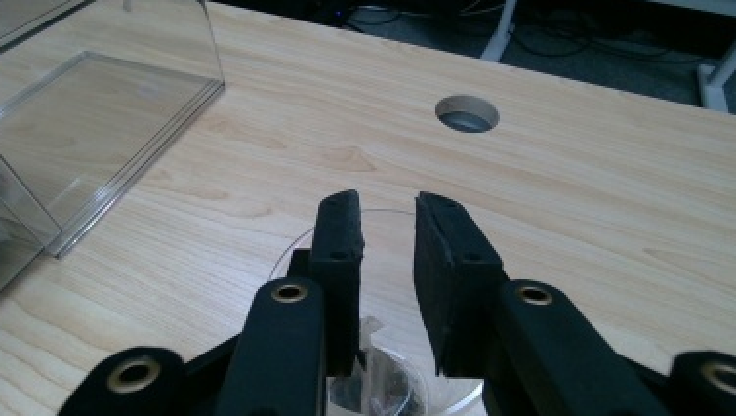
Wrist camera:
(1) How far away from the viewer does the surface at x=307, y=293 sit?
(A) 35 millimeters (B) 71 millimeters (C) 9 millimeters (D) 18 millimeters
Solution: B
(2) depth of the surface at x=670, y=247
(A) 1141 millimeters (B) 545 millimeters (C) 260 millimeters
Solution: C
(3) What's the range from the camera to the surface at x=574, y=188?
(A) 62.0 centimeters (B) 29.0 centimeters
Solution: B
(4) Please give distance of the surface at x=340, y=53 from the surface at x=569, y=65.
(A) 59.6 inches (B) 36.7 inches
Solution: A
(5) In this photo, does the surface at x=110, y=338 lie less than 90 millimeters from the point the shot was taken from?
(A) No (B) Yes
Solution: A
